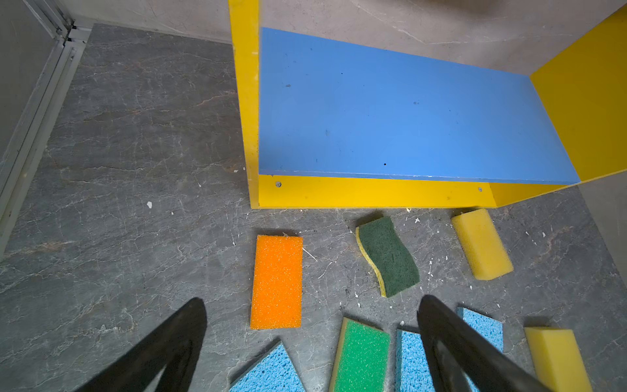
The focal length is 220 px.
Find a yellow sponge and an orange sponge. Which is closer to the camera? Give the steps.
Yellow sponge: at (486, 255), depth ≈ 39.5 cm
Orange sponge: at (277, 283), depth ≈ 31.0 cm
Comparison: 31.0 < 39.5
Answer: orange sponge
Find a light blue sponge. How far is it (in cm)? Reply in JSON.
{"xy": [486, 325], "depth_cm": 36.4}
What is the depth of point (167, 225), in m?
0.322
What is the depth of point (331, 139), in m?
0.262
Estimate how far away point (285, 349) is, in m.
0.302
